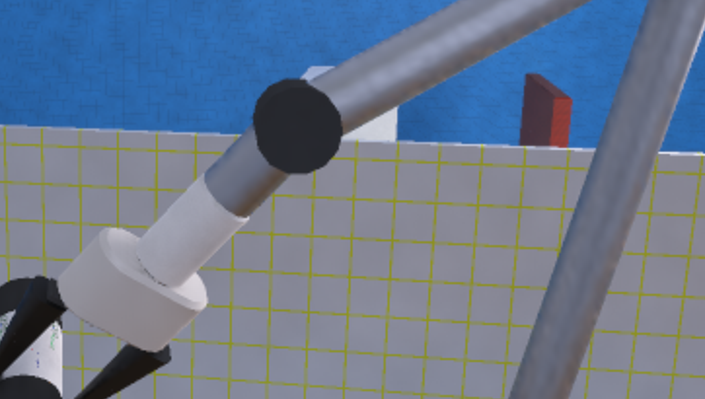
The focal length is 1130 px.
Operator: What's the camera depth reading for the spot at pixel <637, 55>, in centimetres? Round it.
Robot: 85 centimetres.
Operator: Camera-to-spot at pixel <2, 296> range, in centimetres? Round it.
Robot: 92 centimetres.
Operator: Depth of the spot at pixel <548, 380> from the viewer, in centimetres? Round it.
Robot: 88 centimetres.
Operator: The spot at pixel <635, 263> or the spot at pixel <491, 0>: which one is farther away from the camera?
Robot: The spot at pixel <635, 263>.
